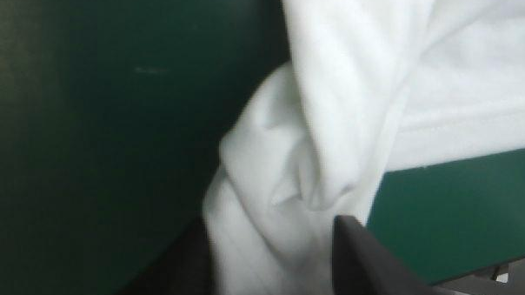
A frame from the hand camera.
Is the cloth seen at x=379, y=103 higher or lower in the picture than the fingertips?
The cloth seen at x=379, y=103 is higher in the picture.

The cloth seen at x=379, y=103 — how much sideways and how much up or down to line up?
Adjust 2.8 centimeters right and 3.8 centimeters up.

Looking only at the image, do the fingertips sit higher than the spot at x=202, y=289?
Yes.

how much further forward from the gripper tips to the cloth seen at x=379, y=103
I'd say 1.3 centimeters.

